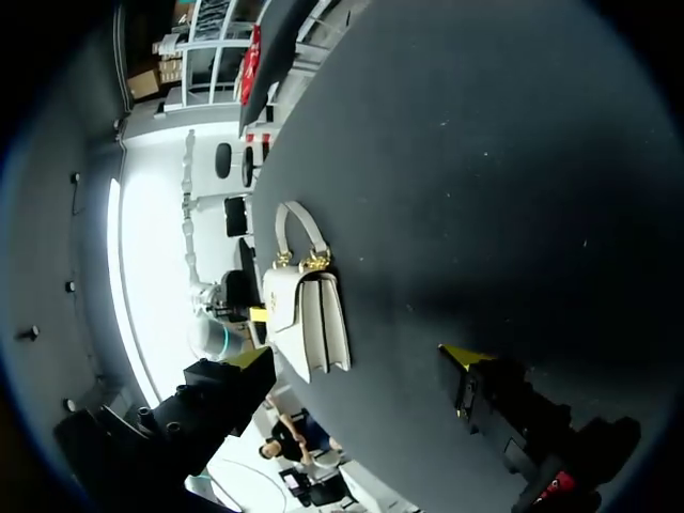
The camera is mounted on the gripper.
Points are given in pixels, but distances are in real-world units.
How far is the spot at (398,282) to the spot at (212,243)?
About 9.7 ft.
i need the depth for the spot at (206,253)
About 8.0 ft.
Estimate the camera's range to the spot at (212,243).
About 8.1 ft.
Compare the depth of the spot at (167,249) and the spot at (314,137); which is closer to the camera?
The spot at (314,137).
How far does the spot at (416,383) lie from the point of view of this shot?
About 0.6 ft.
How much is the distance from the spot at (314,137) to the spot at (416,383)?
About 1.0 ft.
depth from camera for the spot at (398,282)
About 0.6 ft.
